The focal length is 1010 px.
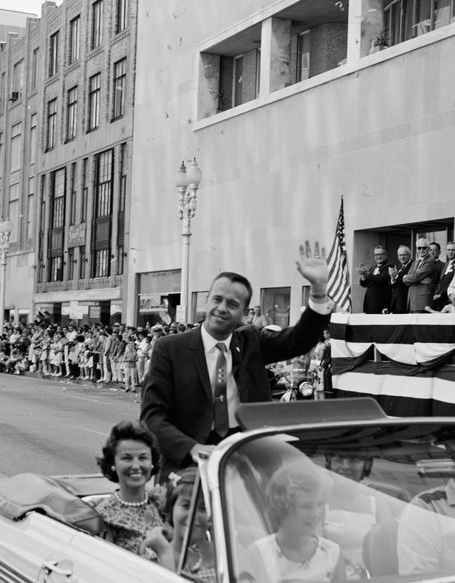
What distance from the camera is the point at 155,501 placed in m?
4.55

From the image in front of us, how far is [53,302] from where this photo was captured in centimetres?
5417

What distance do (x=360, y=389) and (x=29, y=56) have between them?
52126mm

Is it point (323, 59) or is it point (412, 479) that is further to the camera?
point (323, 59)

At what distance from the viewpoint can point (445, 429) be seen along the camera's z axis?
10.4ft

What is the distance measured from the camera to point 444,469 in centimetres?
313

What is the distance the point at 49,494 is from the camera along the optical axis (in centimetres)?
419

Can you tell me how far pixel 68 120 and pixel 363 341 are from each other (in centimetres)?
4190

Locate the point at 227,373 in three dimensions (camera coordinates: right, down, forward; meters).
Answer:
(0.00, 0.39, 4.82)

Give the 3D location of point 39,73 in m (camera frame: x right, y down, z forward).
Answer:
(-11.03, -12.77, 59.65)

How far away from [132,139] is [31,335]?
10.1 m

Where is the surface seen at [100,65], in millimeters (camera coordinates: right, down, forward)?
(-6224, -11082, 50066)

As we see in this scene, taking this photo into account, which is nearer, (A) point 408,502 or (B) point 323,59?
(A) point 408,502

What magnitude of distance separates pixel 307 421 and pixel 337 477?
0.72 feet

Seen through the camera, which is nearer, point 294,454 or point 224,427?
point 294,454

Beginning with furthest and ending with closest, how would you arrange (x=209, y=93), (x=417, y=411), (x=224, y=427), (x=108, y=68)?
1. (x=108, y=68)
2. (x=209, y=93)
3. (x=417, y=411)
4. (x=224, y=427)

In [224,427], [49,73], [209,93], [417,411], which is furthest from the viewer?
[49,73]

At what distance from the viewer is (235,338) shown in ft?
16.0

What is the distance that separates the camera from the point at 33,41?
6232 centimetres

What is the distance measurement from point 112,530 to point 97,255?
148ft

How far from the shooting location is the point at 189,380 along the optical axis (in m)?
4.77

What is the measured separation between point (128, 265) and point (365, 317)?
27088 mm

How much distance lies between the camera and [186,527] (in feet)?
9.85
